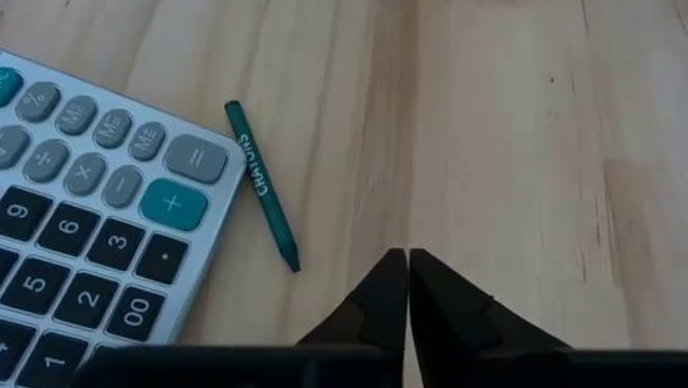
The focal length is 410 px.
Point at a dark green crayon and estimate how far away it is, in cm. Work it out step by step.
Pixel: (262, 186)
Opposite edges: (229, 101), (297, 271)
Size in the image = sqrt((297 - 229)^2 + (271 - 101)^2) = 183 px
Real size ≈ 8.8 cm
Distance = focal length * real size / size in the image = 410 * 8.8 / 183 = 19.7 cm
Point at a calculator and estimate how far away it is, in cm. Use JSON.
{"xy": [76, 246], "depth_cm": 14.8}
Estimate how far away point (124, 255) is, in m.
0.15
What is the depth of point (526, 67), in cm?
24.4
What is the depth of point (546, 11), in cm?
26.4
